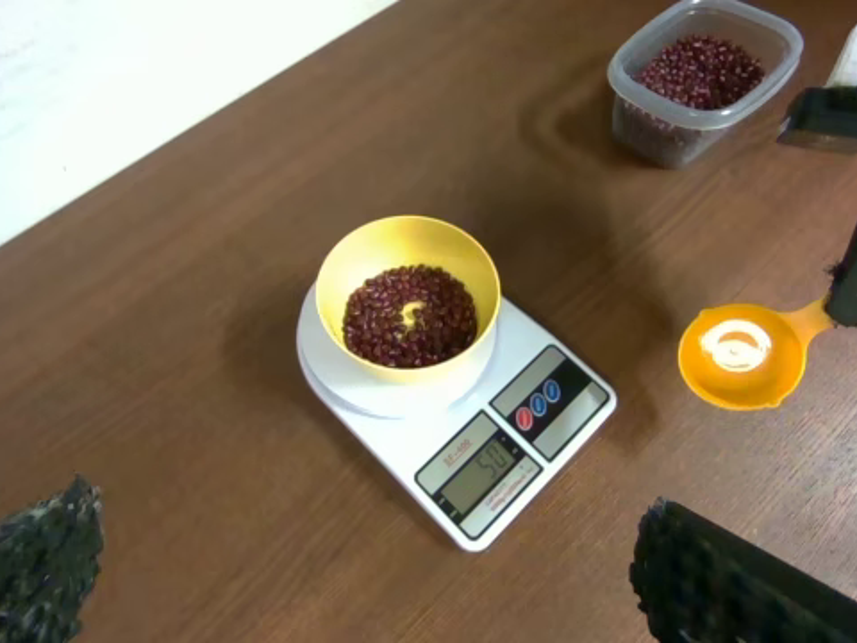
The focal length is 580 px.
- Where does the bowl located at (406, 240) sit, left or right, with respect to the gripper? Tell me briefly.
- Right, as far as I can tell.
- How long is a straight line from the fingertips to the yellow-orange scoop? Give it in metres. Tell me briefly.
- My estimate: 0.337 meters.
- In the left-right direction, how far is the white digital scale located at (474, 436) from the fingers? Give it in metres. Tell me briefly.
- 0.064 meters to the right or so.
